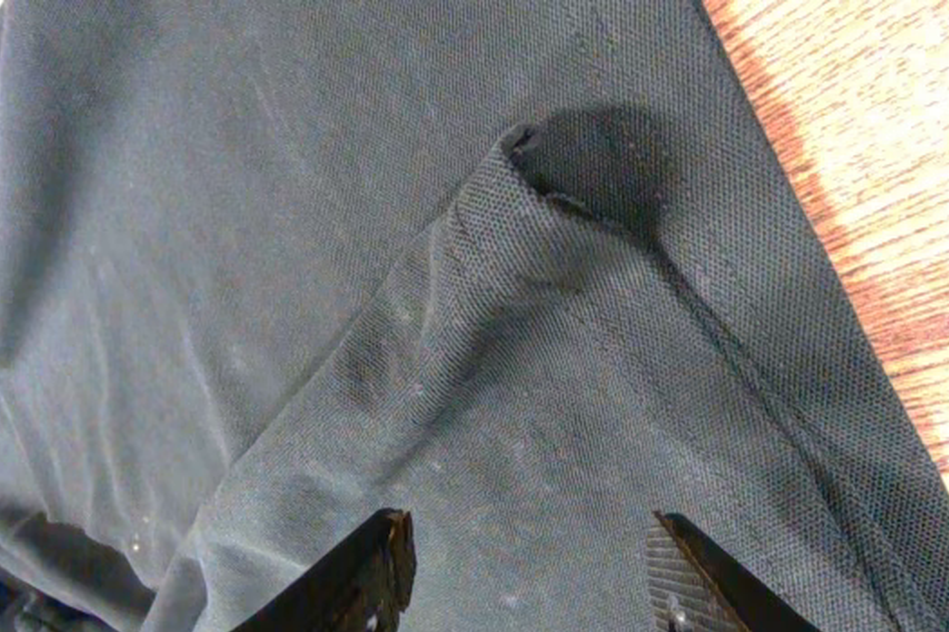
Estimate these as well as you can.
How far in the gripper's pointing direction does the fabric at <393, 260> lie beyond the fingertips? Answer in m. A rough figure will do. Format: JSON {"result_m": 0.07}
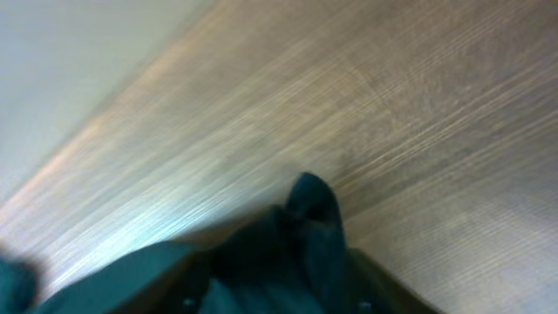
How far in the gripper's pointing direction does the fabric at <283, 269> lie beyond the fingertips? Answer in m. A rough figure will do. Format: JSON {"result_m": 0.09}
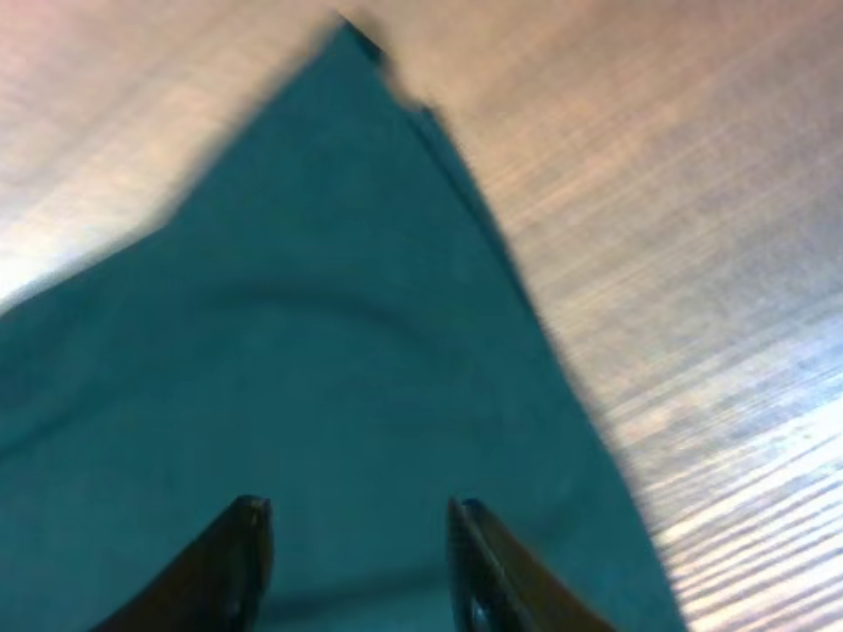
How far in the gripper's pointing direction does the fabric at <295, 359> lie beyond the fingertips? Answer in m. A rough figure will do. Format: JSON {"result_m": 0.14}
